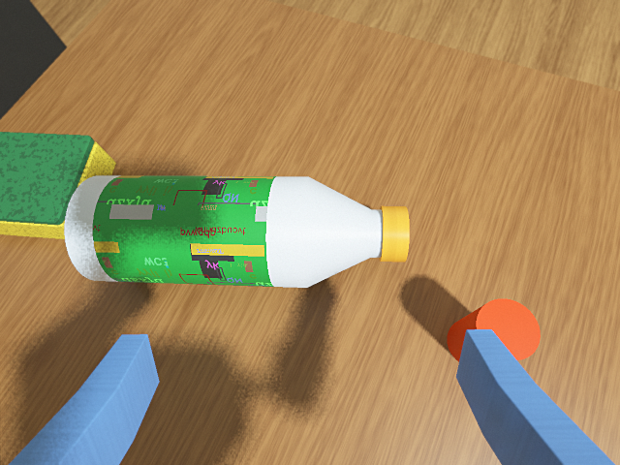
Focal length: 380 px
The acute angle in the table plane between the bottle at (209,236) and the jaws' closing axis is 4°.
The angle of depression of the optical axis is 67°.
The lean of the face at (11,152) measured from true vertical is 90°.
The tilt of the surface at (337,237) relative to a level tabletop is 39°.
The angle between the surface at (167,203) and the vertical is 88°.
